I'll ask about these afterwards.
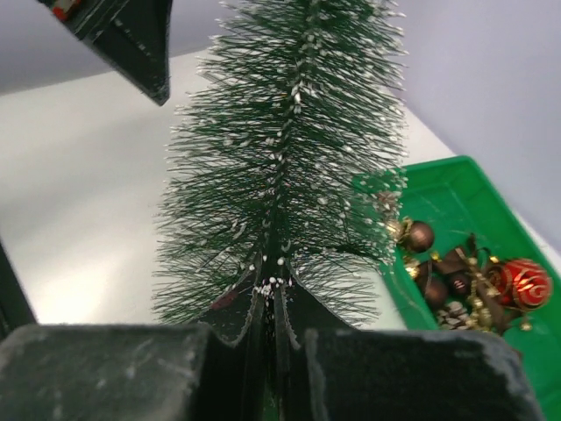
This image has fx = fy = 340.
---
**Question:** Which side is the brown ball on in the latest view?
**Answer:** right

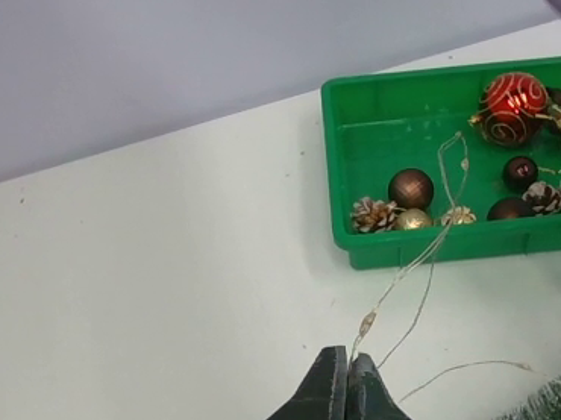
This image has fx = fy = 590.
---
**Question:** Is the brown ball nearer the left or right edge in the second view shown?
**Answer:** right

